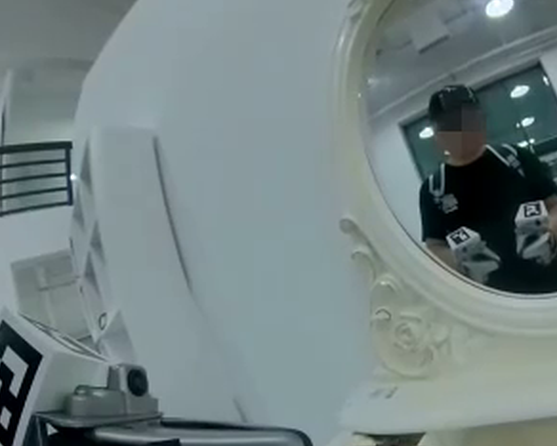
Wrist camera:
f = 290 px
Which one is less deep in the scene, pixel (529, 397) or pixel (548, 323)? Pixel (529, 397).
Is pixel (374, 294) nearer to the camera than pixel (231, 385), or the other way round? Pixel (374, 294).
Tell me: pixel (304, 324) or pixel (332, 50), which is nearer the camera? Pixel (332, 50).
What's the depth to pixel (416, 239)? ~43.4 centimeters.
